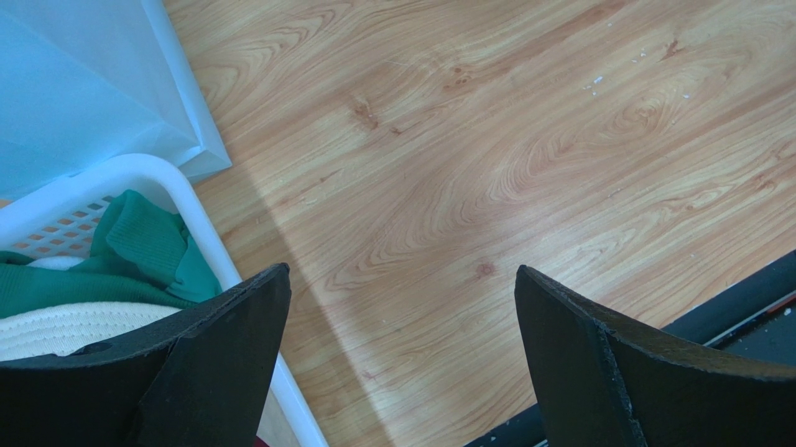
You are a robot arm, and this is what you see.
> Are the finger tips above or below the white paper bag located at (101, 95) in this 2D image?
below
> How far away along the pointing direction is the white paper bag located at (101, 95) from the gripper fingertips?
about 9.7 centimetres
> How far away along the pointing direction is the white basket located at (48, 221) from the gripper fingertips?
about 7.8 centimetres
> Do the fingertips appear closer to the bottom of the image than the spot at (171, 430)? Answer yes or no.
no
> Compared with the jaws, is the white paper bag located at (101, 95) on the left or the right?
left
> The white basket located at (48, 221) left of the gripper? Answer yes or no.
yes
